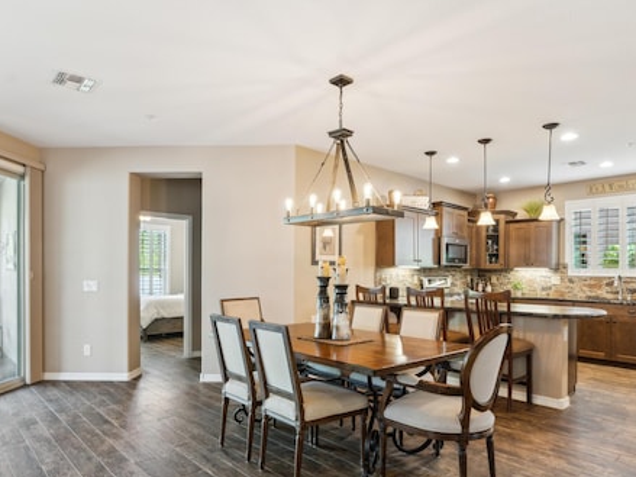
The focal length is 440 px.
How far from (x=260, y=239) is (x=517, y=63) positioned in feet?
9.93

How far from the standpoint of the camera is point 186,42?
2.84 m

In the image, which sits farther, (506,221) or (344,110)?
(506,221)

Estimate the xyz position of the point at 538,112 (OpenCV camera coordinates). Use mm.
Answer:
(1974, -1122, 4058)

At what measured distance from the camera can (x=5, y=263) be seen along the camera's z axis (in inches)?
184

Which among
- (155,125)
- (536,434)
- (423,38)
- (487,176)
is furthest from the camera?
(487,176)

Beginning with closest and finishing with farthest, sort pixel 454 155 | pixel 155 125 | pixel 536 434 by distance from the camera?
1. pixel 536 434
2. pixel 155 125
3. pixel 454 155

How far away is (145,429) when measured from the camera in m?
3.48

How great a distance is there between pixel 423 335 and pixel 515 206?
5019mm

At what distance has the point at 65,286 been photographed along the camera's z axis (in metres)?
5.04

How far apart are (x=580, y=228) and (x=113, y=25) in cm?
699

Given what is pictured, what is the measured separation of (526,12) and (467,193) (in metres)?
6.01

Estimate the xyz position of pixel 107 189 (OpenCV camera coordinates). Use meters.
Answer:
(-2.42, -0.56, 5.11)

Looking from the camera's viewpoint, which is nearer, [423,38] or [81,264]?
[423,38]

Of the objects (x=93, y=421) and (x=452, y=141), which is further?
(x=452, y=141)

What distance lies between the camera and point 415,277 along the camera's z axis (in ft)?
22.4

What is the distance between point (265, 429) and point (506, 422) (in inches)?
84.9

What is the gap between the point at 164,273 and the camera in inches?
382

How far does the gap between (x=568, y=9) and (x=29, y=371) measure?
227 inches

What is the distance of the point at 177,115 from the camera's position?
4142 millimetres

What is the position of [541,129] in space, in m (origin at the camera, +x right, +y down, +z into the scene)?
(2.25, -1.09, 4.55)

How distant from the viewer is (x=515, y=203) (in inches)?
308

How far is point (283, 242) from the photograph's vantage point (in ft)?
16.4
